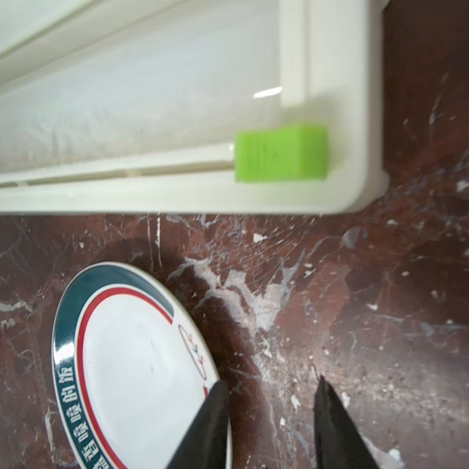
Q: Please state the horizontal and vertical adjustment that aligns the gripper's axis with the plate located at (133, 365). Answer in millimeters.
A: left by 102, down by 98
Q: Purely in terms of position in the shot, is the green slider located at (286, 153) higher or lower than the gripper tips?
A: Higher
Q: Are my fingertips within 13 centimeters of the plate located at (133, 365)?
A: No
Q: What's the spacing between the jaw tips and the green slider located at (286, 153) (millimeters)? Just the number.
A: 72
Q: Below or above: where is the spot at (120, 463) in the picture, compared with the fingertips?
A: Below
